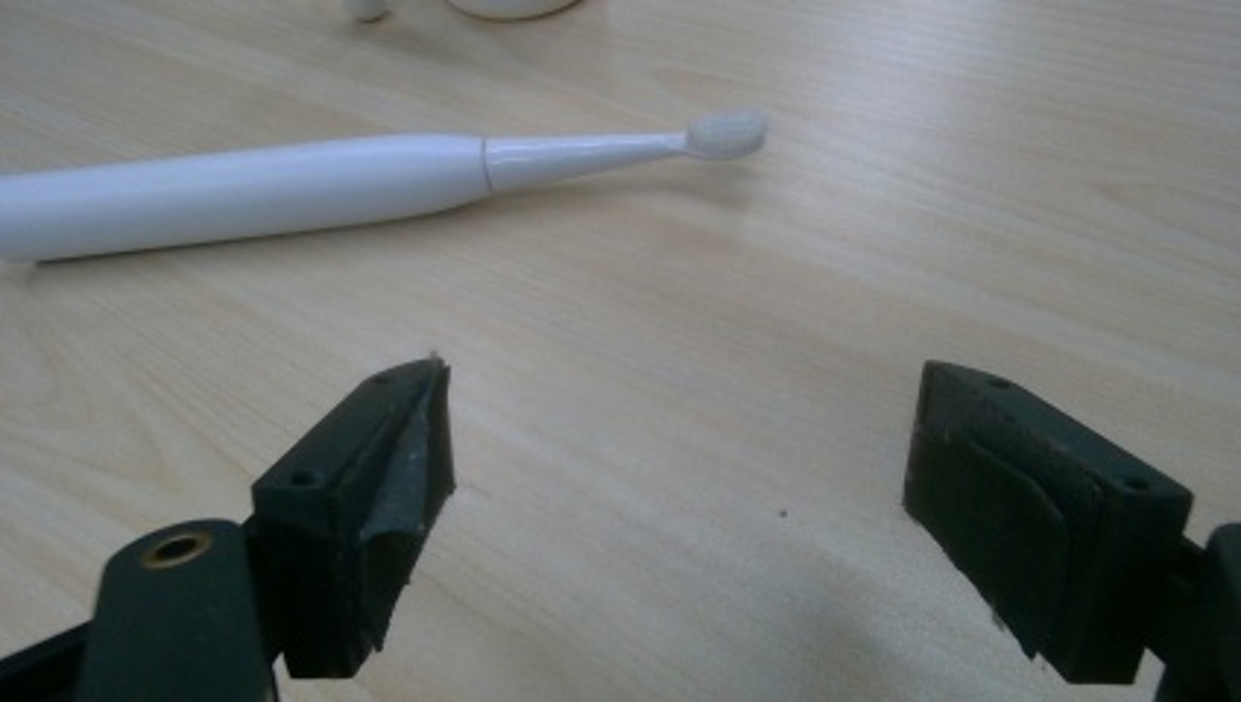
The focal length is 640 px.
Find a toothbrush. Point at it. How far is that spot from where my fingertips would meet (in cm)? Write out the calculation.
Where the fingertips would meet: pixel (669, 387), depth ≈ 11.2 cm
Toothbrush: pixel (118, 209), depth ≈ 18.2 cm
Forward = object depth − fingertip depth = 18.2 − 11.2 = 7.0 cm
Right of the fingertips ≈ -15.3 cm
Down from the fingertips ≈ -4.7 cm
Distance = √(forward² + right² + down²) = √(7.0² + (-15.3)² + (-4.7)²) = 17.5 cm
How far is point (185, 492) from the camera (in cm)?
15.0
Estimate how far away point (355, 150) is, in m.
0.182
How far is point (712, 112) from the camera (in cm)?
21.9
